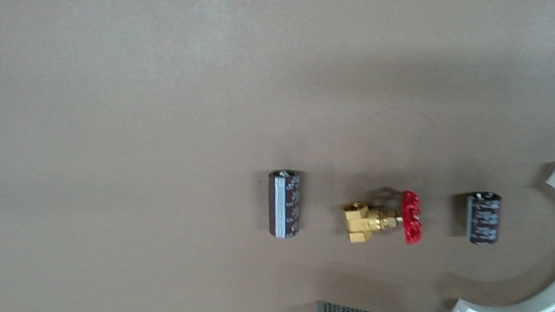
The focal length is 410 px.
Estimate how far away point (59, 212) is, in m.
0.42
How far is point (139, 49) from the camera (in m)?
0.37
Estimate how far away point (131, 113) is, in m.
0.39
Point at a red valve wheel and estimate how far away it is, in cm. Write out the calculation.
Position in the image: (409, 201)
Edge pixels: (409, 191), (413, 243)
Size in pixels = √((413 - 409)² + (243 - 191)²) = 52 px
Physical size ≈ 4.9 cm
Depth = focal length · physical size / size in pixels = 410 · 4.9 / 52 = 38.6 cm
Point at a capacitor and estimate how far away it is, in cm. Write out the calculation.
Position in the image: (483, 205)
Edge pixels: (482, 245), (484, 192)
Size in pixels = √((484 - 482)² + (245 - 192)²) = 53 px
Physical size ≈ 5.2 cm
Depth = focal length · physical size / size in pixels = 410 · 5.2 / 53 = 40.2 cm
